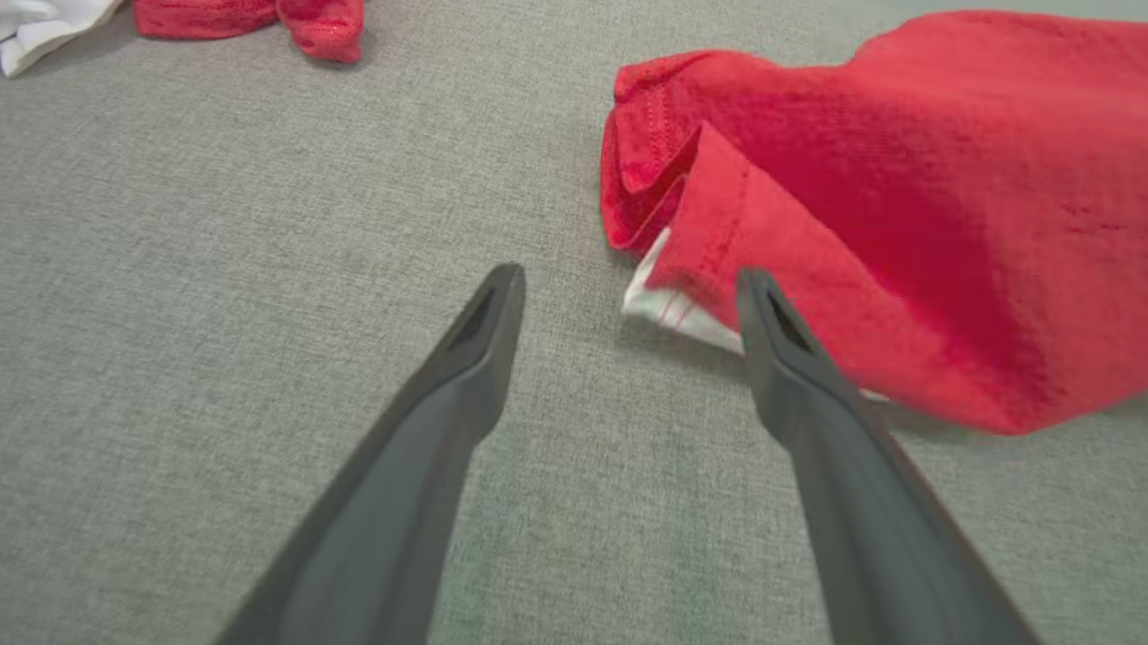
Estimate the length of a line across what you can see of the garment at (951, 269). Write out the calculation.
Actual size: about 13.7 cm
Opposite edges: (951, 13), (951, 419)
Size in the image = 419 - 13 = 406 px
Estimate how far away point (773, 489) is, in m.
0.15
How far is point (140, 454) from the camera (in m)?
0.13
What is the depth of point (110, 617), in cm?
11.4
